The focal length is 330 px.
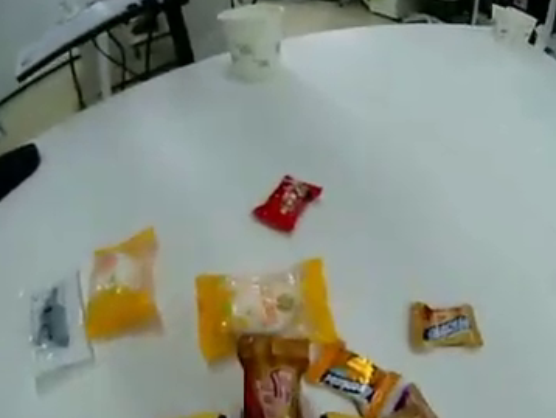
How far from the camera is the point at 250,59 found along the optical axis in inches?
13.64

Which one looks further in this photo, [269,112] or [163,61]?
[163,61]

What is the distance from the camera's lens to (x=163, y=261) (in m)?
0.20

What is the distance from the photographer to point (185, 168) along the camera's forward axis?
268mm

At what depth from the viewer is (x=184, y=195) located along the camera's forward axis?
246 mm

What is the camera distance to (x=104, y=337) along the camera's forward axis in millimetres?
169

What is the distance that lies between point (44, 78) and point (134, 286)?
4507mm

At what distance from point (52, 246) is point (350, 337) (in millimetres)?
238

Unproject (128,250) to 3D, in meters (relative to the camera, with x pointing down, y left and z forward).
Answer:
(0.025, 0.097, 0.197)

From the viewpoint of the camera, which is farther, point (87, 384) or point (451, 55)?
point (451, 55)

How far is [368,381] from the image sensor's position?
0.14 m

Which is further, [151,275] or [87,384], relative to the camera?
[151,275]

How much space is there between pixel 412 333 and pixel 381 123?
0.655 ft

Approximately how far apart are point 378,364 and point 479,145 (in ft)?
0.77

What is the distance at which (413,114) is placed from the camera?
30.4cm

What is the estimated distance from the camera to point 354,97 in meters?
0.33

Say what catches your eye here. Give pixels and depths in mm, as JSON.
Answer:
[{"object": "orange snack packet", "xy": [278, 397], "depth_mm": 114}]

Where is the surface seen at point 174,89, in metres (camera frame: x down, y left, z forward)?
(-0.153, 0.126, 0.381)
